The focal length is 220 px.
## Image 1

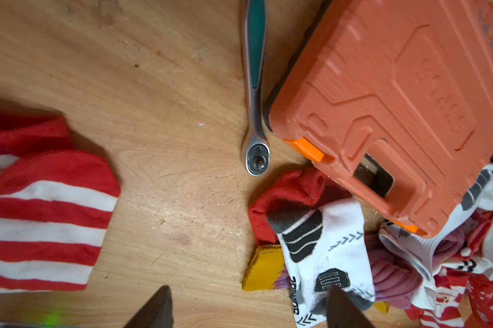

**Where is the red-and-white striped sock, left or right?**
Left.

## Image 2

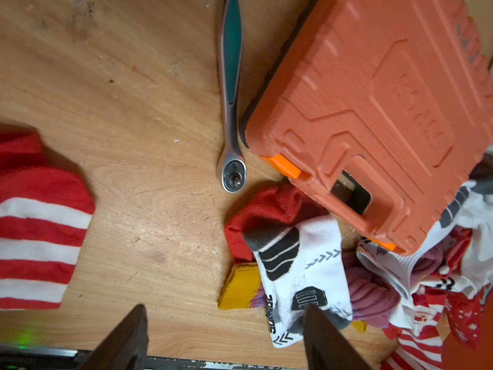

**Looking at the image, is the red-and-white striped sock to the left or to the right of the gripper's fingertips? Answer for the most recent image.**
Left.

